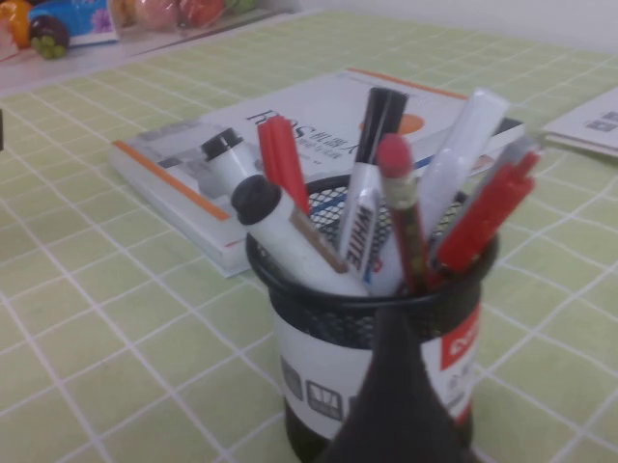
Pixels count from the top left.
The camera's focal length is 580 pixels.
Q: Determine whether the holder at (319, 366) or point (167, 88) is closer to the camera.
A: the holder at (319, 366)
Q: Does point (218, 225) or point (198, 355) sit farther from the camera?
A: point (218, 225)
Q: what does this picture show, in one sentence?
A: it shows a black mesh pen cup packed with white and red writing tools on a green checked surface, with a book behind it.
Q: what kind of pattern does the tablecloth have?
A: a grid of pale lines on green
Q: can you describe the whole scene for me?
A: a black mesh cup full of markers, pens and a pencil stands on a green surface with pale grid lines. a thick white book with orange on its edge lies behind it, and another white printed item is off to the right. some colourful, blurry things sit in the top left, and a dark blurry shape is in front of the cup.
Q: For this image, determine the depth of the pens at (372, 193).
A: ~9.3 inches
